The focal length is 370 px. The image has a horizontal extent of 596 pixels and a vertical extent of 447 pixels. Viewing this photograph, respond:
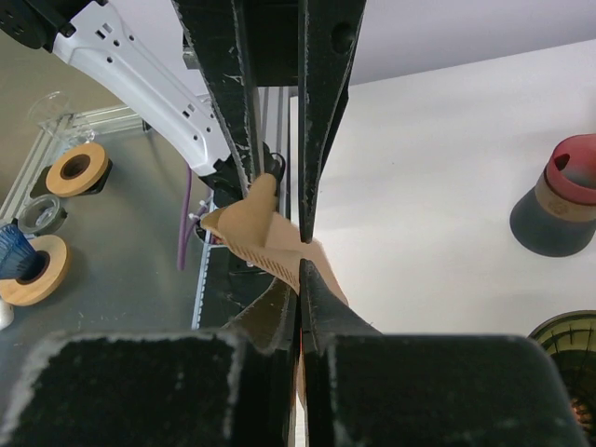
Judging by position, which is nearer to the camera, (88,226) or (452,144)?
(452,144)

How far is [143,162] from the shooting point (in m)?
0.69

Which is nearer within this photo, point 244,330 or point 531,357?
point 531,357

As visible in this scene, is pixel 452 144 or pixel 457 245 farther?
pixel 452 144

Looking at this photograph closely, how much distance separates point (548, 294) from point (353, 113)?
405 millimetres

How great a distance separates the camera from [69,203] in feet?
2.22

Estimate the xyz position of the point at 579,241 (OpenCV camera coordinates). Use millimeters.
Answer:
(319, 18, 414)

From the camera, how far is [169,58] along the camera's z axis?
0.69 m

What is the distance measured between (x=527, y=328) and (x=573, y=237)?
4.50 inches

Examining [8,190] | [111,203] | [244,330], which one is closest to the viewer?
[244,330]

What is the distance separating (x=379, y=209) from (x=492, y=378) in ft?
1.67

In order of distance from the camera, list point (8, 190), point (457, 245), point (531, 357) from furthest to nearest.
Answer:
1. point (8, 190)
2. point (457, 245)
3. point (531, 357)

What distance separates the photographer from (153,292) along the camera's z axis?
1.770 ft

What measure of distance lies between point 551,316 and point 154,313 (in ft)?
1.67

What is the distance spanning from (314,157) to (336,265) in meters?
0.37

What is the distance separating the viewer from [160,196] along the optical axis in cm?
63.5

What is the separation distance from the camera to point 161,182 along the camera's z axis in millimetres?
653

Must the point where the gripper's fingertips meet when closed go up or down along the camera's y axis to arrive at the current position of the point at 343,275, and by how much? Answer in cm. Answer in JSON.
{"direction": "down", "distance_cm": 4.9}

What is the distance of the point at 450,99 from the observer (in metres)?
0.60

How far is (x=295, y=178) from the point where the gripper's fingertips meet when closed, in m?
0.45

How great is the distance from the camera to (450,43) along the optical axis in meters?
0.65

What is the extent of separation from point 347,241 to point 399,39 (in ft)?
1.29

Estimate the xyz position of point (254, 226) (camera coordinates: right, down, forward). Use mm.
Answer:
(-18, 0, 138)

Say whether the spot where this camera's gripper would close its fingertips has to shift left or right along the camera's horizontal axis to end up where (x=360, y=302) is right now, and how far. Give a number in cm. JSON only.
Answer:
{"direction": "right", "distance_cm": 7.6}

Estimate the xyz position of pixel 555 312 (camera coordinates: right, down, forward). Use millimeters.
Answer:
(287, 98, 408)

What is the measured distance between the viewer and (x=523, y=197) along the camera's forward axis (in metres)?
0.45

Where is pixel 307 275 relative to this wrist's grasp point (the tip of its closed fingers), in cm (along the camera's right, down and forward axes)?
(0.3, 0.0, -2.9)
